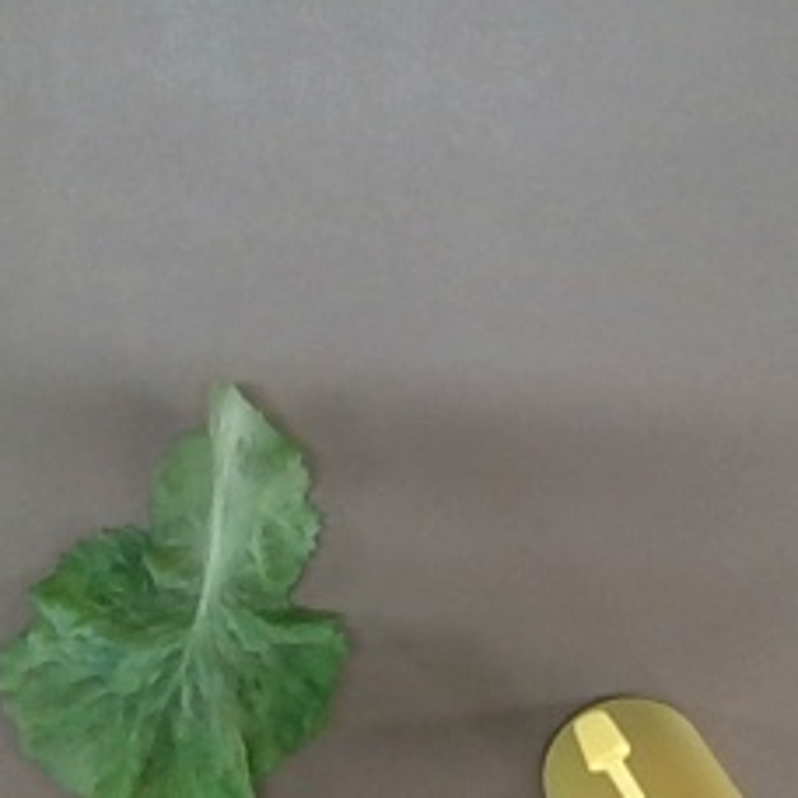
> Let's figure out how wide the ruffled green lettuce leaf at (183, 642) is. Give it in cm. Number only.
14.0
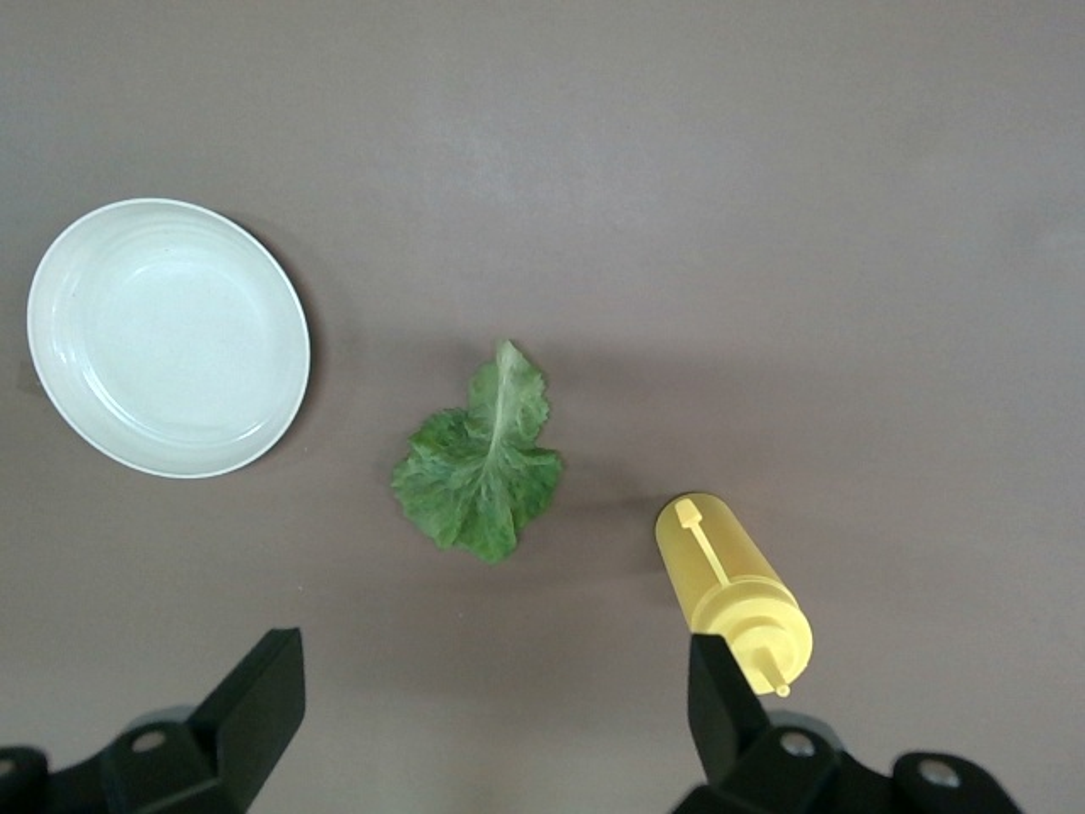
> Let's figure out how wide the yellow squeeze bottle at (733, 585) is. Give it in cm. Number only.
6.1
